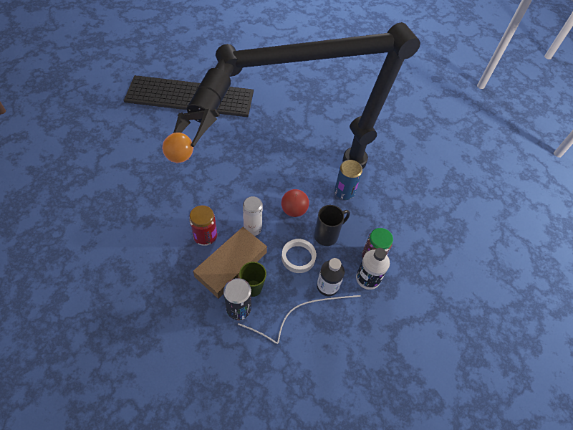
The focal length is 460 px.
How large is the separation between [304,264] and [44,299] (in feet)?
2.276

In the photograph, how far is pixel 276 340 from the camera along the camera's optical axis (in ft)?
3.823

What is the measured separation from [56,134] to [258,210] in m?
0.771

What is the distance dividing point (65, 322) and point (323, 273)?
66.8 cm

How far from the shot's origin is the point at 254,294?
121.1 cm

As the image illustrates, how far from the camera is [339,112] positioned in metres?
1.619

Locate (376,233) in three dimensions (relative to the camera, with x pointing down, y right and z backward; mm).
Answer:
(49, 241, -1223)

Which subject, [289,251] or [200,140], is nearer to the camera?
[289,251]

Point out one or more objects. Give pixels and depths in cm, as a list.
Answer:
- bottle (330,277): 115.4 cm
- can (348,179): 132.3 cm

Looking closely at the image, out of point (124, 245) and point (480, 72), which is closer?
point (124, 245)

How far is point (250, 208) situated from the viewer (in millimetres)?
1217

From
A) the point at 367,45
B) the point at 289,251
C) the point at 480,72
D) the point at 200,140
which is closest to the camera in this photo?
the point at 367,45

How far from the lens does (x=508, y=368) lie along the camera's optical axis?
116.1 centimetres

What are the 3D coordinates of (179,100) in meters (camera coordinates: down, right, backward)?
(-0.396, -0.372, -1.580)

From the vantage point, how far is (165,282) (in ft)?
4.046

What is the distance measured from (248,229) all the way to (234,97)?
558mm

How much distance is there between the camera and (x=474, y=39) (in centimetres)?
189.3

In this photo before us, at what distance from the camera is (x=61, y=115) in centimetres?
153.4
